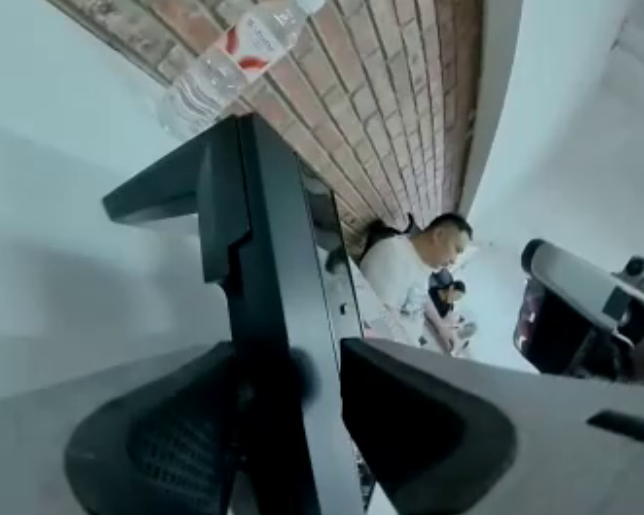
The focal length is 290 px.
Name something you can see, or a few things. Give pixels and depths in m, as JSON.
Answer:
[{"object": "black telephone handset", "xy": [279, 366], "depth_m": 0.100}]

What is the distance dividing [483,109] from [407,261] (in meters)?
0.673

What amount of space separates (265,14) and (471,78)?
2.956ft

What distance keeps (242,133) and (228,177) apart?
2.1cm

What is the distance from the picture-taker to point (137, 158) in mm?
197

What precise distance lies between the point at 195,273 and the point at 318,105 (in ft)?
1.724

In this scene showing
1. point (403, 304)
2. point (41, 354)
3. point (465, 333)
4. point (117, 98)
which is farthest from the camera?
point (465, 333)

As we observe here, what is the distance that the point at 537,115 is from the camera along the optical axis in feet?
3.488

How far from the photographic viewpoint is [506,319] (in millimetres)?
2516

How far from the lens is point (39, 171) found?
10.5 cm

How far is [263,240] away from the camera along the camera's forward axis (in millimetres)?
100

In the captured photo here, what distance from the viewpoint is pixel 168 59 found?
322mm

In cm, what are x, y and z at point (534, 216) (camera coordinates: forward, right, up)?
(226.8, 182.0, 28.2)

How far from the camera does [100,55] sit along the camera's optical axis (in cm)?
22.6

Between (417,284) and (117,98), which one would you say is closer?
(117,98)

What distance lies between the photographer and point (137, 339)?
0.117m

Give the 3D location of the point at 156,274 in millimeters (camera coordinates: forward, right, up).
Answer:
(151, -92, -12)
